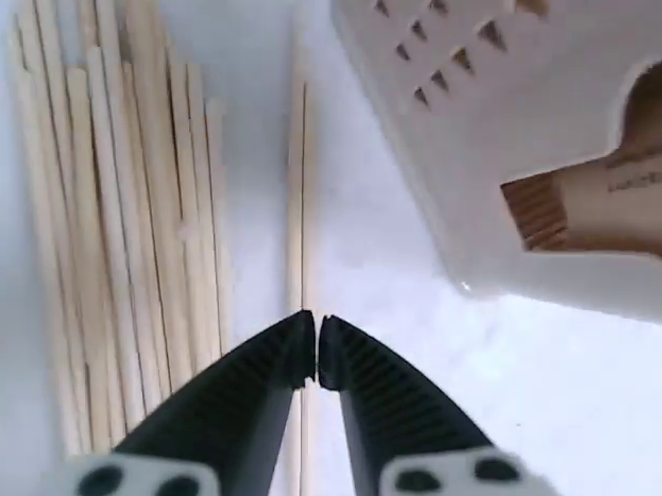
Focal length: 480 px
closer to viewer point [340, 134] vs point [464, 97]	point [464, 97]
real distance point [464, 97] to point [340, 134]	6.2 cm
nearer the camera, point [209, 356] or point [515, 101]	point [515, 101]
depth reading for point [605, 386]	21.1 cm
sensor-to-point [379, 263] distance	18.9 cm
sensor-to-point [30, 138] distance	16.2 cm
